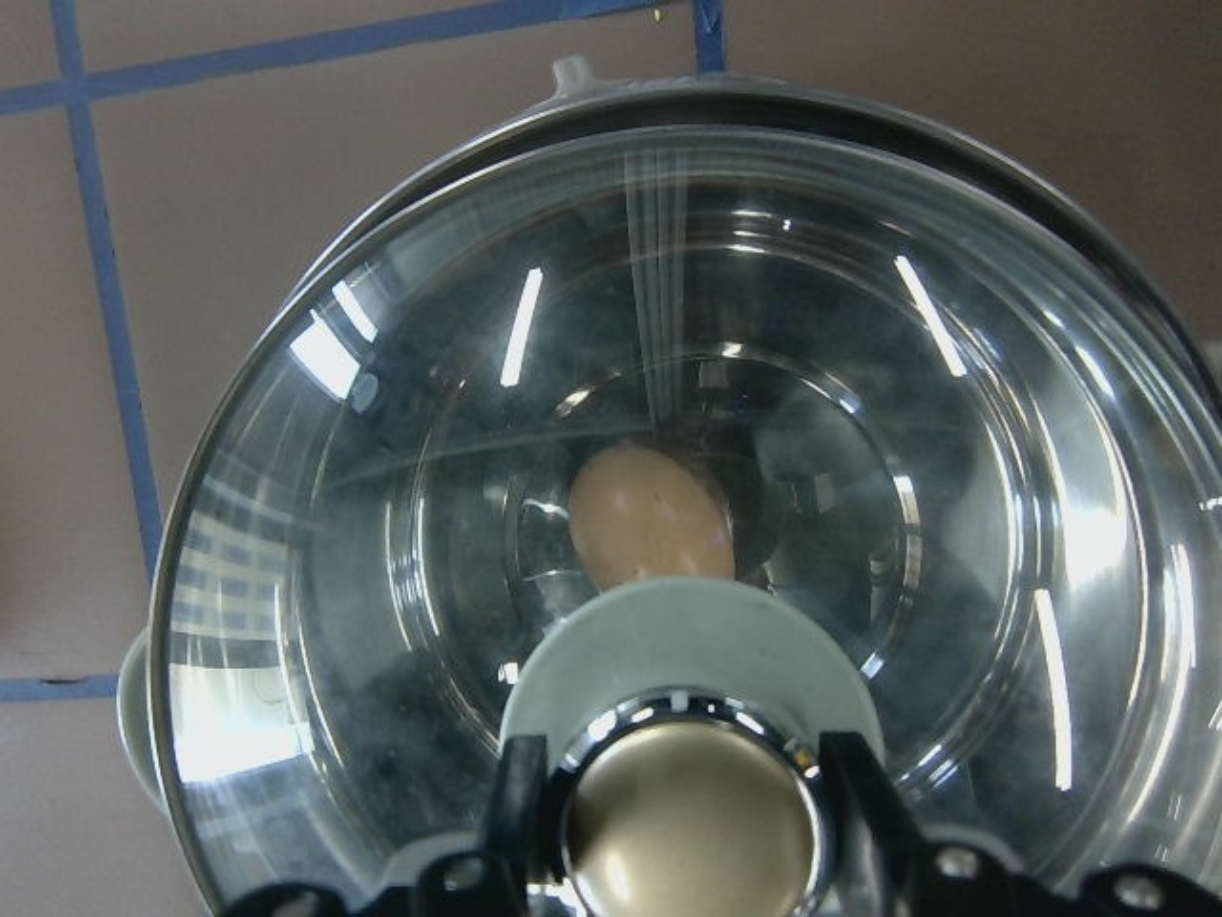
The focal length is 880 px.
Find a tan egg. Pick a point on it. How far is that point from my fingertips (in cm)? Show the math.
Where the fingertips would meet: at (682, 784), depth ≈ 16.0 cm
Tan egg: at (642, 516), depth ≈ 26.3 cm
Ahead = object depth - fingertip depth = 26.3 - 16.0 = 10.3 cm
Right of the fingertips ≈ -0.5 cm
Down from the fingertips ≈ -4.1 cm
Distance = √(ahead² + right² + down²) = √(10.3² + (-0.5)² + (-4.1)²) = 11.1 cm
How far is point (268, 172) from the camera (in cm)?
33.2
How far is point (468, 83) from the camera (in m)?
0.318
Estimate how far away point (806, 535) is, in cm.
28.4
